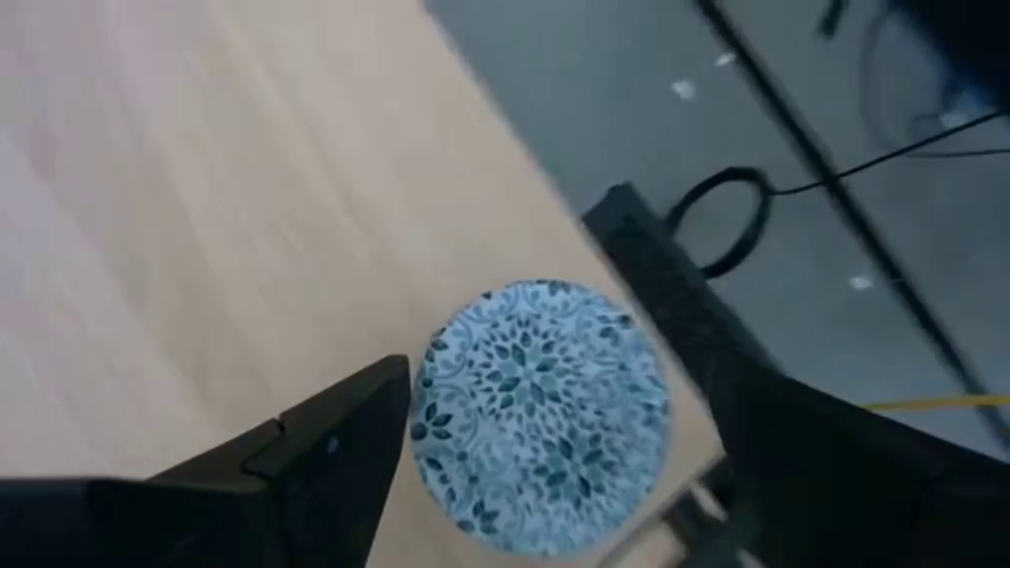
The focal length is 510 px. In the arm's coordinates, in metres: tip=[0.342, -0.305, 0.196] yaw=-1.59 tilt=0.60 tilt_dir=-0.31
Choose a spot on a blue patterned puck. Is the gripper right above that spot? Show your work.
Blue patterned puck: pixel (542, 414)
Going straight down, the gripper lands at: (557, 375)
Offset right in the image: about -0.005 m
Offset up in the image: about -0.008 m
Image right, in the arm's axes = (cos(yaw), sin(yaw)) = (cos(-1.59), sin(-1.59)) = (-0.019, -1.000)
Image up, in the arm's axes = (-sin(yaw), cos(yaw)) = (1.000, -0.019)
Move = offset right * image right + offset up * image up = -0.005 * (-0.019, -1.000) + (-0.008) * (1.000, -0.019) = (-0.008, 0.005) m
New position = tip + move = (0.342, -0.305) + (-0.008, 0.005) = (0.334, -0.300) m
Distance to move = sqrt((-0.008)^2 + 0.005^2) = 0.009 m
Lined up (within 0.02 m)? 0.009 < 0.02, so yes
